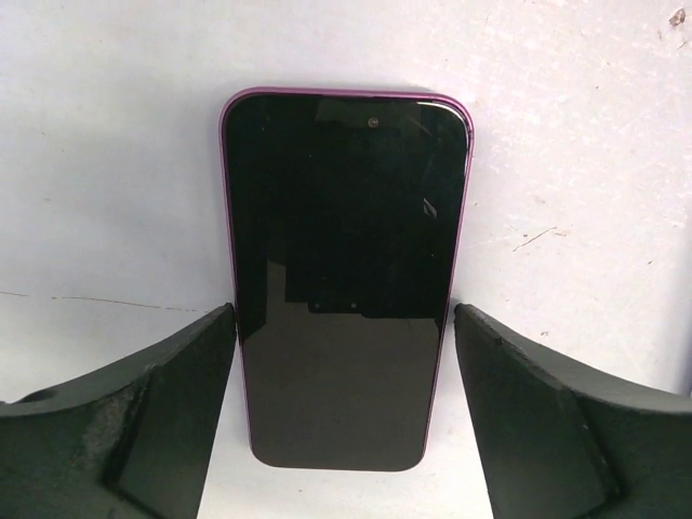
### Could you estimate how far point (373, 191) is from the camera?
12.6 centimeters

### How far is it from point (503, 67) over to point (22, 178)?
15.2 centimeters

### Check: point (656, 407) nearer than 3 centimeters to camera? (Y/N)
N

